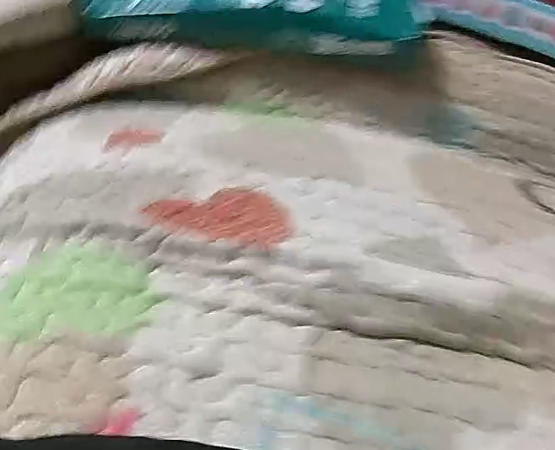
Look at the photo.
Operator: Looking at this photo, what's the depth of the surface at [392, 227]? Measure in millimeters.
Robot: around 351 mm
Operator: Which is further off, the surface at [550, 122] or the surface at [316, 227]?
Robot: the surface at [550, 122]
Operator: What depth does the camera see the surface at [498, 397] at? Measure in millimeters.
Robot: around 258 mm
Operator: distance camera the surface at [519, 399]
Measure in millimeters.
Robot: around 258 mm
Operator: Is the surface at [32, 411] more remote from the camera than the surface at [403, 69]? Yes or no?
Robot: no
